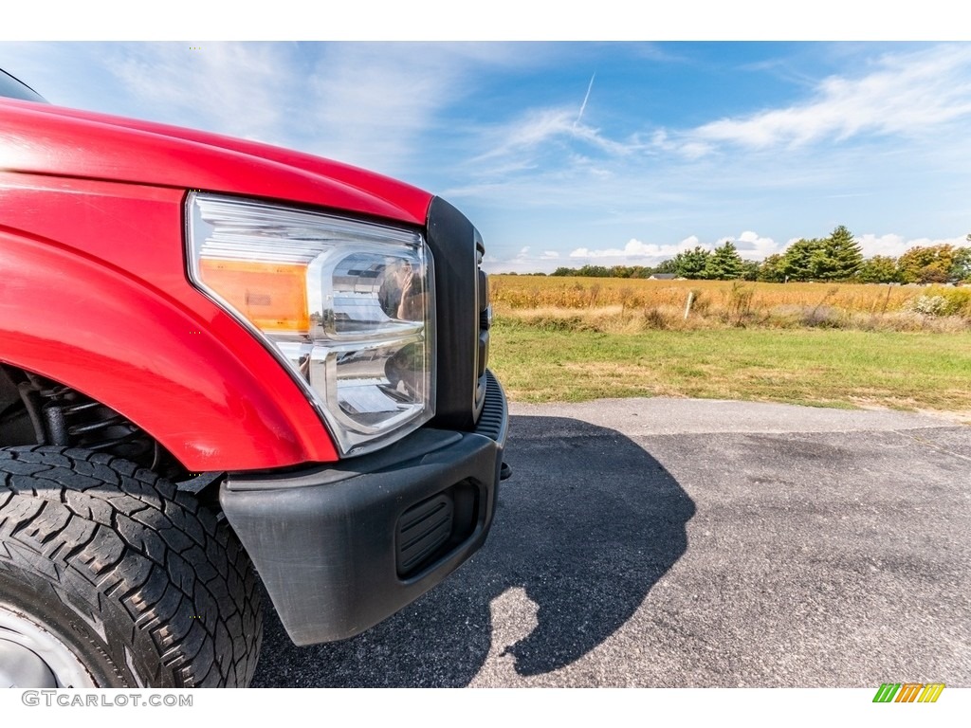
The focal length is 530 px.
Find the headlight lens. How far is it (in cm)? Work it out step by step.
Location: (328, 308)
Edges: (192, 193), (433, 409)
Apparent size = sqrt((433 - 192)^2 + (409 - 193)^2) = 324 px
True size: about 57.8 cm
Distance from the camera = focal length * true size / apparent size = 530 * 57.8 / 324 = 94.5 cm
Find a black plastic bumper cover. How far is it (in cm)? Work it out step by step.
Location: (361, 524)
Edges: (262, 578), (504, 439)
Apparent size = sqrt((504 - 262)^2 + (578 - 439)^2) = 279 px
True size: about 49.8 cm
Distance from the camera = focal length * true size / apparent size = 530 * 49.8 / 279 = 94.6 cm
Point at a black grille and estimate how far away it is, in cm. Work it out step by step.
Location: (457, 318)
Edges: (448, 203), (463, 428)
Apparent size = sqrt((463 - 448)^2 + (428 - 203)^2) = 225 px
True size: about 49.7 cm
Distance from the camera = focal length * true size / apparent size = 530 * 49.7 / 225 = 117.1 cm
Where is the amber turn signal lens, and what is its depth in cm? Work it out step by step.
Location: (262, 291)
Edges: (199, 263), (309, 314)
Apparent size = sqrt((309 - 199)^2 + (314 - 263)^2) = 121 px
True size: about 20.6 cm
Distance from the camera = focal length * true size / apparent size = 530 * 20.6 / 121 = 90.2 cm
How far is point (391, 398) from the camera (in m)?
1.035
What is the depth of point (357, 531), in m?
0.923
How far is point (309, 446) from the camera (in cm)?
93.4
